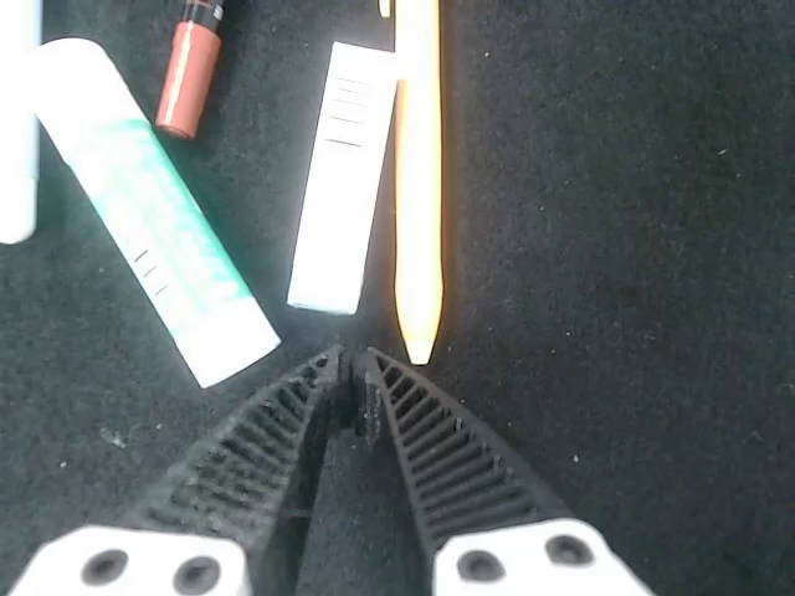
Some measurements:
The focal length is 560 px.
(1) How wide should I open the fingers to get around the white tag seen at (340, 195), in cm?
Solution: about 1.8cm
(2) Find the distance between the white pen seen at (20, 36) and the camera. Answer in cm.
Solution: about 14.6cm
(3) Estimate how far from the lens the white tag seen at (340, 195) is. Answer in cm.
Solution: about 14.4cm
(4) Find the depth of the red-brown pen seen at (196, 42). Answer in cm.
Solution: about 14.4cm
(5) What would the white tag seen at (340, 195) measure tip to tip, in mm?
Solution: about 68mm
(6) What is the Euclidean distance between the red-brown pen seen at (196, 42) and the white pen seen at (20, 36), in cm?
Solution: about 4.7cm
